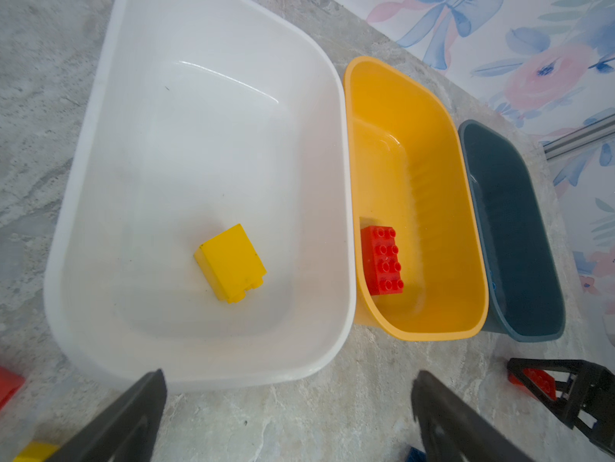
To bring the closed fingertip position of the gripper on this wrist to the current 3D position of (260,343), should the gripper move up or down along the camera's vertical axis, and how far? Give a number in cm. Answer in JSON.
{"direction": "down", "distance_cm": 2.5}

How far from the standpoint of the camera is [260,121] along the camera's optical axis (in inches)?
9.72

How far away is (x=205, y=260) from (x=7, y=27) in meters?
0.202

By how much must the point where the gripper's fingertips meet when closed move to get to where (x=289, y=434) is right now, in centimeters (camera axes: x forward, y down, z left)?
(10.1, 9.3, 0.7)

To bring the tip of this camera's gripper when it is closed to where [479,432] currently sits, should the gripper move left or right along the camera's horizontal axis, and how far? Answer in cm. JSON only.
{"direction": "right", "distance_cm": 5.1}

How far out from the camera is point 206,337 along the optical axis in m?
0.177

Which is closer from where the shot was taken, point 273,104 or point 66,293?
point 66,293

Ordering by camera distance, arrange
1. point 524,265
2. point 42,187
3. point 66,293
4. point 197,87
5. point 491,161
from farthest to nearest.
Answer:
point 491,161 > point 524,265 > point 197,87 > point 42,187 > point 66,293

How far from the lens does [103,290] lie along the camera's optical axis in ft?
0.487

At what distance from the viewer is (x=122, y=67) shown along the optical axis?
0.482 ft

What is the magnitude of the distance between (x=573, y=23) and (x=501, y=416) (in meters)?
0.564

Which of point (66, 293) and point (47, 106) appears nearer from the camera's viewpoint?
point (66, 293)

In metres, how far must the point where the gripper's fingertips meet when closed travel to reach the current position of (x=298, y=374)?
0.053

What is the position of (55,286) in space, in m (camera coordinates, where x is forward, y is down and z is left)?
(0.097, 0.021, 0.103)

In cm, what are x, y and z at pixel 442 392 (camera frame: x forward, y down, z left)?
(8.1, 4.6, -4.1)

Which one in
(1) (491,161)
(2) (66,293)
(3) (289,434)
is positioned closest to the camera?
(2) (66,293)

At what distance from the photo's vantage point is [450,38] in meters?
0.462

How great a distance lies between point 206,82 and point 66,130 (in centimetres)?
11.3

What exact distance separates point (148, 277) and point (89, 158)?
82 mm

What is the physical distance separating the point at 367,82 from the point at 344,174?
0.134 m

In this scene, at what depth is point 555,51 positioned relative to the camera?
490 millimetres

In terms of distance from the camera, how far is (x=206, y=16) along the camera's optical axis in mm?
194

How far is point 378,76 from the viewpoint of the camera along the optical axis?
27.3 cm

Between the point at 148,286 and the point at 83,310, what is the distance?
0.183 ft

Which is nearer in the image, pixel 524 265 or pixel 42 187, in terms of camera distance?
pixel 42 187

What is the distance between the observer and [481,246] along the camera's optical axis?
27.7 cm

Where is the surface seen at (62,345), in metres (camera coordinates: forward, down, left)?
(0.095, 0.043, 0.098)
